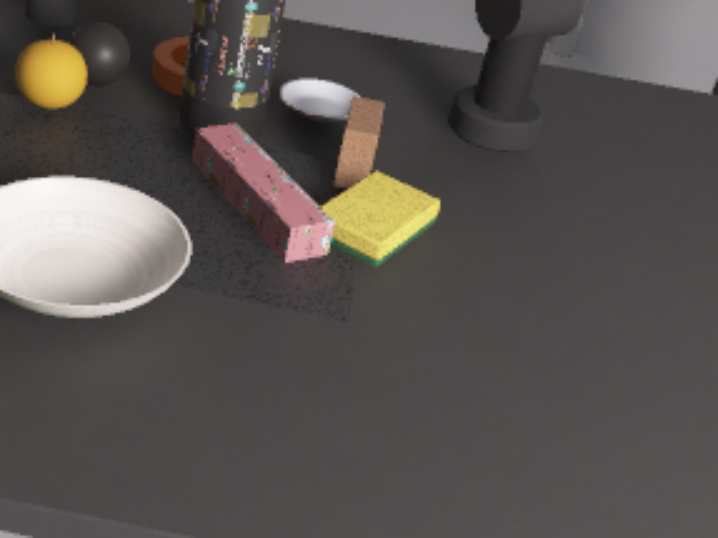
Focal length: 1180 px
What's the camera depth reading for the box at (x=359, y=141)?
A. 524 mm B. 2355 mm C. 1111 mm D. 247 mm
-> C. 1111 mm
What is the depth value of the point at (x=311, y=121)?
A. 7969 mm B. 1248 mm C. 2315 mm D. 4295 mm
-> B. 1248 mm
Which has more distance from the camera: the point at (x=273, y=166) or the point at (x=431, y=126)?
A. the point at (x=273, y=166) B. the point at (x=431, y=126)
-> B. the point at (x=431, y=126)
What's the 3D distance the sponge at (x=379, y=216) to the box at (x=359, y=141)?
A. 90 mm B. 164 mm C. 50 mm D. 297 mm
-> A. 90 mm
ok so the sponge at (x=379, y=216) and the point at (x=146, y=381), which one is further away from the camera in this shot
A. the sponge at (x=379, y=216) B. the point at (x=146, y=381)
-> A. the sponge at (x=379, y=216)
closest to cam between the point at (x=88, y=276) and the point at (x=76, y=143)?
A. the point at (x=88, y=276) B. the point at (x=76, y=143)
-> A. the point at (x=88, y=276)
